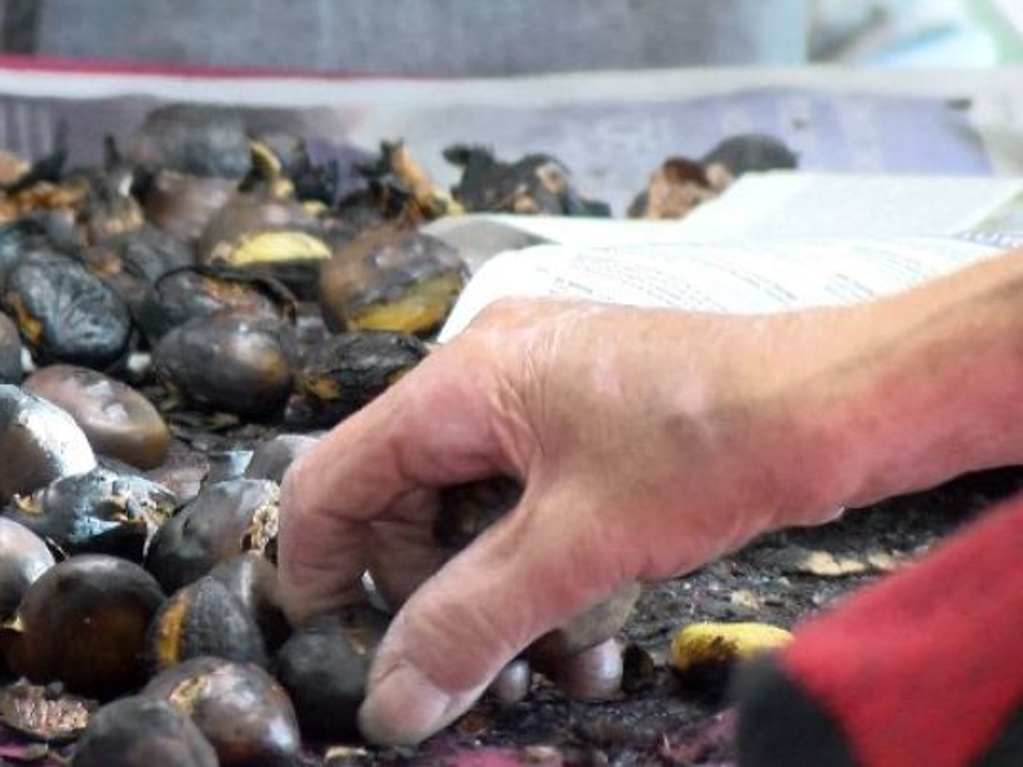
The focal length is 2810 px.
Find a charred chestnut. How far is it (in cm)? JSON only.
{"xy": [84, 625], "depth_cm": 54.9}
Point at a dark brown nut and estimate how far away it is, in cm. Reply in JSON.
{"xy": [96, 512], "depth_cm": 59.7}
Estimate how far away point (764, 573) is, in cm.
63.8
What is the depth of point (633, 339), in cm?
48.5
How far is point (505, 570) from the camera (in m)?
0.49
